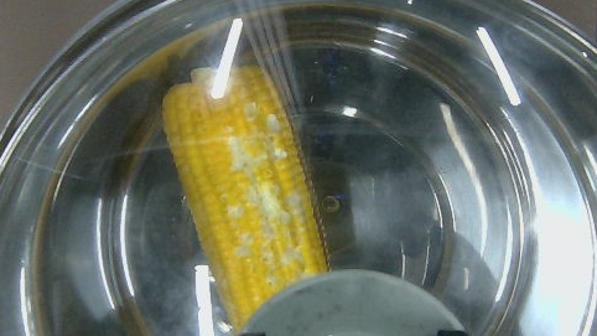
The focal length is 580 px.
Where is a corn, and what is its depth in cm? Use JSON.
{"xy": [244, 192], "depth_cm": 23.0}
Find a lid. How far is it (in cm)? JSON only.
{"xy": [529, 179], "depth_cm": 24.7}
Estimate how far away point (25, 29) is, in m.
0.317
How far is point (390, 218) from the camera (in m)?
0.290
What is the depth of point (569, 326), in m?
0.234
